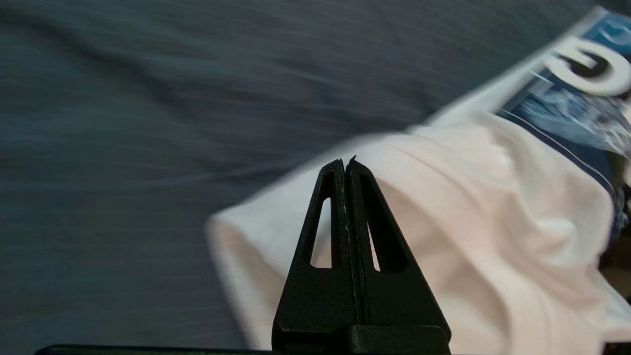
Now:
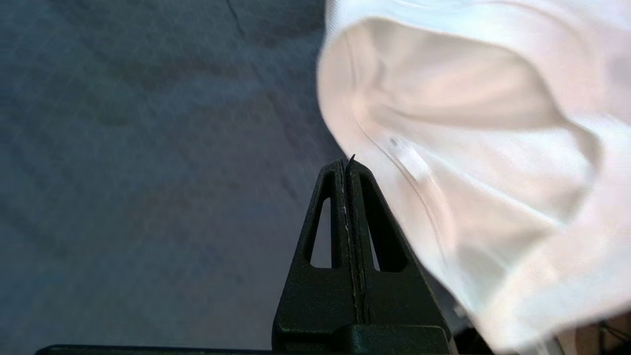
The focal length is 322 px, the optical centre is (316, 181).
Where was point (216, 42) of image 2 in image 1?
[13, 277]
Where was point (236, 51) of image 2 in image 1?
[48, 278]
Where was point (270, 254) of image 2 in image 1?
out of view
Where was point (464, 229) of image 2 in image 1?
out of view
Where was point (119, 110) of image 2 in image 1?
out of view
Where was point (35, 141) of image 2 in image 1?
out of view
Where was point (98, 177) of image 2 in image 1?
out of view
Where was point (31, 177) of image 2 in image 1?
out of view
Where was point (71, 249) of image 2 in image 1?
out of view
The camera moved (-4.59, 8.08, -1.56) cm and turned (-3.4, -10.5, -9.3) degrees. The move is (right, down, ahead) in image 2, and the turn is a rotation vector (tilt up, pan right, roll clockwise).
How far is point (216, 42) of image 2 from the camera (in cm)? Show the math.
Match in image 1: (13, 277)
Lens distortion: small
Without the rotation = (13, 277) rotated by (3.4, 10.5, 9.3) degrees = (103, 207)
Shift in y = 207 - 42 = 165 px
Pixels from centre = 207 - 181 = 26 px
Depth = (focal length × move down - pixels from centre × move ahead) / shift = (322 × 8.08 - 26 × (-1.56)) / 165 = (2601.76 - (-40.56)) / 165 = 2642.32 / 165 = 16.0 cm
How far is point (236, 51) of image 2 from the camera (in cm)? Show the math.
Match in image 1: (48, 278)
Lens distortion: small
Without the rotation = (48, 278) rotated by (3.4, 10.5, 9.3) degrees = (129, 213)
Shift in y = 213 - 51 = 162 px
Pixels from centre = 213 - 181 = 32 px
Depth = (focal length × move down - pixels from centre × move ahead) / shift = (322 × 8.08 - 32 × (-1.56)) / 162 = (2601.76 - (-49.92)) / 162 = 2651.68 / 162 = 16.4 cm
